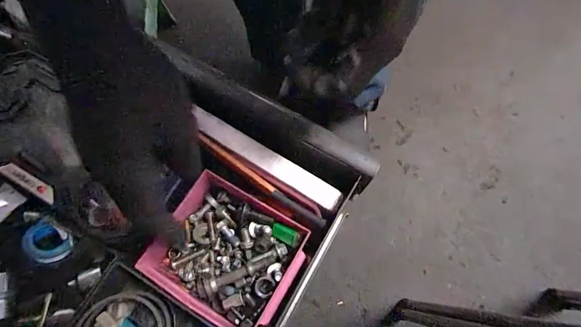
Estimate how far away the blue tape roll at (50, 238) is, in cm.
30.8
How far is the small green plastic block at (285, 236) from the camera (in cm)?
31.5
